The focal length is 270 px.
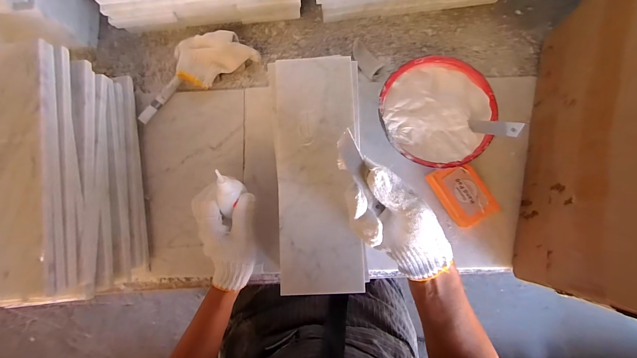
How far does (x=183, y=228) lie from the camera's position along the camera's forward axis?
16.97 inches

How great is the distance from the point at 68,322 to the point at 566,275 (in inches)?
69.16

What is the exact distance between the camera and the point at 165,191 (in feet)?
1.44

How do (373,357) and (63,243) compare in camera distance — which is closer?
(63,243)

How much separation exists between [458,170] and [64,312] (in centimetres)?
166.6

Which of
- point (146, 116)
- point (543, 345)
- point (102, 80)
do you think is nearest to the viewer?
point (102, 80)

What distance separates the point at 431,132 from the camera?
401 mm

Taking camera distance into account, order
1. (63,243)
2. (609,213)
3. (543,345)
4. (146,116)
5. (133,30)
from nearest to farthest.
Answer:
(609,213) → (63,243) → (146,116) → (133,30) → (543,345)

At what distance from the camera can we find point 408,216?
0.27m

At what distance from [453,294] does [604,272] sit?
0.14 meters

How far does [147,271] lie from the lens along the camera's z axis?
41.8 cm

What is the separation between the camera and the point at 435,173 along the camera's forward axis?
406 millimetres

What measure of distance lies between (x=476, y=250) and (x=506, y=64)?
321mm

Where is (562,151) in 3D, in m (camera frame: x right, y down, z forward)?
(0.317, -0.036, 0.353)

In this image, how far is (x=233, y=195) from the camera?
35.0cm

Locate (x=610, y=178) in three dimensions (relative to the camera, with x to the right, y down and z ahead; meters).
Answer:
(0.302, 0.000, 0.281)

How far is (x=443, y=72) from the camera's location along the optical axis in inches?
16.31

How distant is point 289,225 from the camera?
34.0 centimetres

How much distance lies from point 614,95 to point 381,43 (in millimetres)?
318

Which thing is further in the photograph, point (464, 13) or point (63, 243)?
point (464, 13)

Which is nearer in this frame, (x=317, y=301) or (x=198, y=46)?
(x=198, y=46)

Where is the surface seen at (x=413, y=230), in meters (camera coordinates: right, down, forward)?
(0.094, 0.051, 0.267)

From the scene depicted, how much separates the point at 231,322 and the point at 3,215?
349 millimetres
